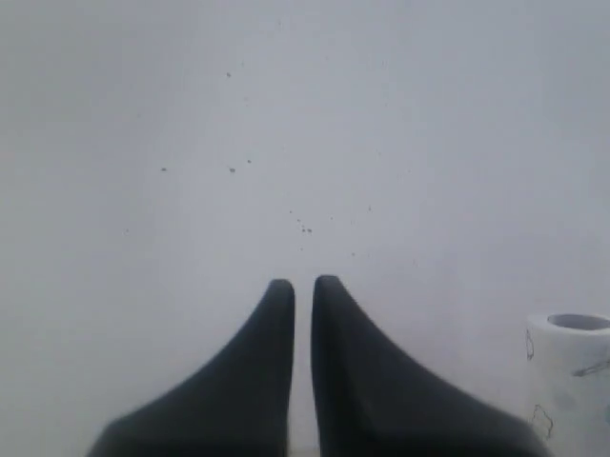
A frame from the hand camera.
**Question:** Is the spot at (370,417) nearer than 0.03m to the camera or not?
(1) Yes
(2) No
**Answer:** 2

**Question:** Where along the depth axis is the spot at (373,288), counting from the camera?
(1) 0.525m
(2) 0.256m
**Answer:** 1

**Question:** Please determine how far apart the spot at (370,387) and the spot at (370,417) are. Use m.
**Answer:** 0.012m

